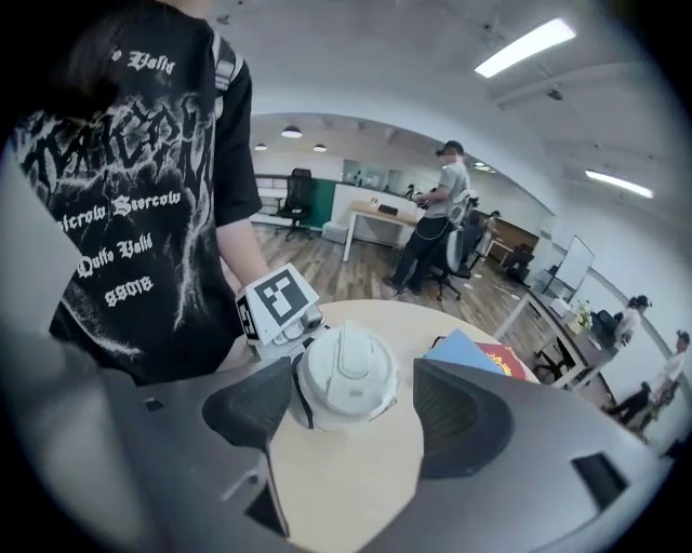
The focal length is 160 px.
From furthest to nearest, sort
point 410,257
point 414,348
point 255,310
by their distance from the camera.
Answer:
1. point 410,257
2. point 414,348
3. point 255,310

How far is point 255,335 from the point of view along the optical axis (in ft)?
0.519

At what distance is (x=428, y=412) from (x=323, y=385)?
3.15 inches

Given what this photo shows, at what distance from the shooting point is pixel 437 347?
32.2 cm

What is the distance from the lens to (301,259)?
216.9 centimetres

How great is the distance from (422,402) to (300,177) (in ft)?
9.949

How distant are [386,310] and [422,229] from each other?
137.3 centimetres

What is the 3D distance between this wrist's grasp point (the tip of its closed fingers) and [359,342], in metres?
0.043

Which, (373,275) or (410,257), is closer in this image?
(410,257)

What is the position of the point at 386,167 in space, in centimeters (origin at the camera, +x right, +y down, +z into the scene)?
(88.0, -268.0, 342.4)

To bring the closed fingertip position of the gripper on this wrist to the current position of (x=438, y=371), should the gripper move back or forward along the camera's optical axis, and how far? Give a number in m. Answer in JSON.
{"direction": "back", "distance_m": 0.041}

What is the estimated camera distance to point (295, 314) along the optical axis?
18.9 centimetres

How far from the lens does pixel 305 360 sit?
0.134 metres

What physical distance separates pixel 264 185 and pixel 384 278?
11.699 feet

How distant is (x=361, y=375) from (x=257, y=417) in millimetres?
87

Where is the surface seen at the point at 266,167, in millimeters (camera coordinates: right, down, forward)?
(-2068, -2777, 3336)

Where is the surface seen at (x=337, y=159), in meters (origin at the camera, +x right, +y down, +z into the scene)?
(-0.278, -2.808, 3.300)

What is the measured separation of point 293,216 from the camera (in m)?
2.495

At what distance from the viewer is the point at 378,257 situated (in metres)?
2.687

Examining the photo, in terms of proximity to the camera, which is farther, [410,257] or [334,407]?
[410,257]

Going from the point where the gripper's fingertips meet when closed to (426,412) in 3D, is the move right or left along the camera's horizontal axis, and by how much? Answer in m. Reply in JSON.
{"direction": "right", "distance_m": 0.048}

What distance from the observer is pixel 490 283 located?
280.1 centimetres

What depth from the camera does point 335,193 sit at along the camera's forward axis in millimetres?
2669

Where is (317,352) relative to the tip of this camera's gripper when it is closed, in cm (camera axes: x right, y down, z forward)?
(-2.1, 1.1, 2.7)

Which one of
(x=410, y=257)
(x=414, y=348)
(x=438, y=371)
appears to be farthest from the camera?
(x=410, y=257)

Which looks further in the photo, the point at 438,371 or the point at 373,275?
the point at 373,275

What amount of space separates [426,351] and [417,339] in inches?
1.61
